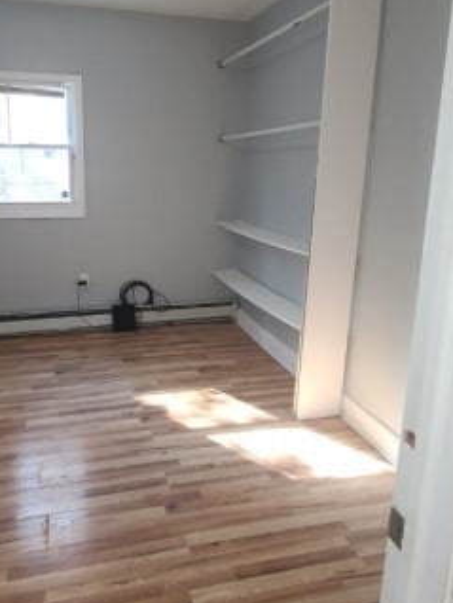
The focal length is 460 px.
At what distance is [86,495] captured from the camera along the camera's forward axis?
81.9 inches

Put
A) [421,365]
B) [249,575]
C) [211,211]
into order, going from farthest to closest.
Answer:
[211,211]
[249,575]
[421,365]

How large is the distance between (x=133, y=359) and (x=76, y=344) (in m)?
0.55

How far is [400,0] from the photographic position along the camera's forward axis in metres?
2.16

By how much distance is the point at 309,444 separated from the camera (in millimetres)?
2635

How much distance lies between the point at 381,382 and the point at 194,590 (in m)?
1.40

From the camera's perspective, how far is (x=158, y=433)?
8.45ft

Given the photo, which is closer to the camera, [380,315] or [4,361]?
[380,315]

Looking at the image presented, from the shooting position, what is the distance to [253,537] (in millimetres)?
1973

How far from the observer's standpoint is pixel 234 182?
4094mm

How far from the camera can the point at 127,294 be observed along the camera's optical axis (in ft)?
13.3

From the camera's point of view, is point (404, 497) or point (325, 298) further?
point (325, 298)

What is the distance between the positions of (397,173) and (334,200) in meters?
0.33

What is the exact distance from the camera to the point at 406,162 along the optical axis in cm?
225

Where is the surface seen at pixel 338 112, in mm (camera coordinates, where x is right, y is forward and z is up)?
(553, 2361, 971)

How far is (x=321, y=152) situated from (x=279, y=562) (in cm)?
185

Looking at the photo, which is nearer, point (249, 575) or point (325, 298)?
point (249, 575)

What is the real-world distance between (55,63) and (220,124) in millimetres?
1438

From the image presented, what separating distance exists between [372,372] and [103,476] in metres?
1.50

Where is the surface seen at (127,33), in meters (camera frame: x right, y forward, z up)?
(-0.79, 3.42, 2.15)

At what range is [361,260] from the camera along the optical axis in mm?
2641

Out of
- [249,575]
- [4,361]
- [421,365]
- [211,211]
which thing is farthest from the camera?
[211,211]

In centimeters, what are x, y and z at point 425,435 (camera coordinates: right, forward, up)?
(26, 68, -17)
